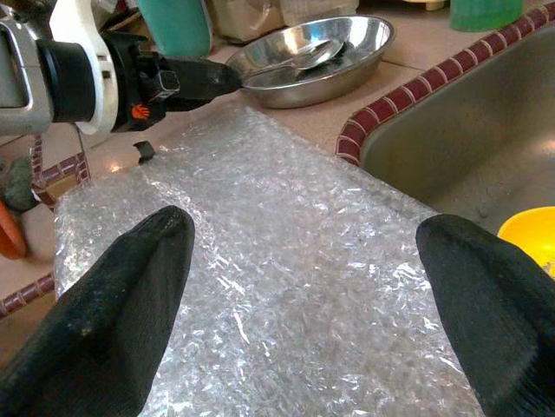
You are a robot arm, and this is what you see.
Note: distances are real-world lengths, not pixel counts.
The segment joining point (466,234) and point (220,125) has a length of 233 mm.
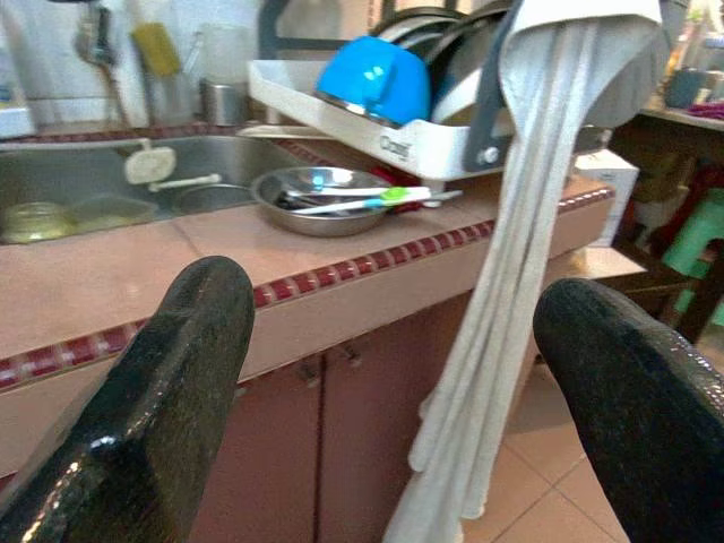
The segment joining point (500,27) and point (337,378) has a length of 391 mm.
